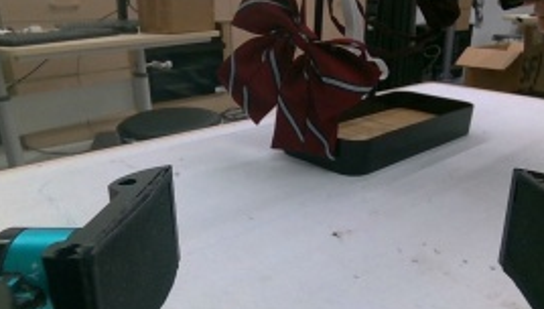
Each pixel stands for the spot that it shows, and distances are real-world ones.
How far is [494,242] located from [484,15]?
3.836 meters

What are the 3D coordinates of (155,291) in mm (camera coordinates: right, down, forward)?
(-24, 28, 92)

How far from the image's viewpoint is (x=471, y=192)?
32.0 centimetres

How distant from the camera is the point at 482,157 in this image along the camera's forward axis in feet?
1.285

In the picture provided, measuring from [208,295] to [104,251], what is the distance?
6.07 inches

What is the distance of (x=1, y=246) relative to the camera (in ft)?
0.255

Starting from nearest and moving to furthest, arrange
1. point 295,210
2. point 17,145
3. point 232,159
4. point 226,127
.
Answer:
1. point 295,210
2. point 232,159
3. point 226,127
4. point 17,145

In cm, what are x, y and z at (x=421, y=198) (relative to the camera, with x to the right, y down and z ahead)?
(10.8, 3.2, 31.2)

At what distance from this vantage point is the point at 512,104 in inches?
22.85

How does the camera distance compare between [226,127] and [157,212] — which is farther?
[226,127]

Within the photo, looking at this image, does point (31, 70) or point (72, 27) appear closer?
point (72, 27)

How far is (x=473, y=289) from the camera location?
213 mm

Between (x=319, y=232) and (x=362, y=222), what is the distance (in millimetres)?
31

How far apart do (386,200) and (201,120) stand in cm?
108.2

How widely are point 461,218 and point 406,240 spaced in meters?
0.051

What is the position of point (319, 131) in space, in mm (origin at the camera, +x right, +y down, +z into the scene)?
(39, -18, 354)

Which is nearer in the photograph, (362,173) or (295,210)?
(295,210)

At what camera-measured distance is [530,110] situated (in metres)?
0.548

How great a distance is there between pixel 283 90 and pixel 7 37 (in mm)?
1269

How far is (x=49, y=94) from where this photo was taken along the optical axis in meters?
1.759

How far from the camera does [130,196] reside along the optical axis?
3.45 inches

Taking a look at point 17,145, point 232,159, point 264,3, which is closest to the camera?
point 264,3

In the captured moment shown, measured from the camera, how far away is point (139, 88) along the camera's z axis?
201.1cm
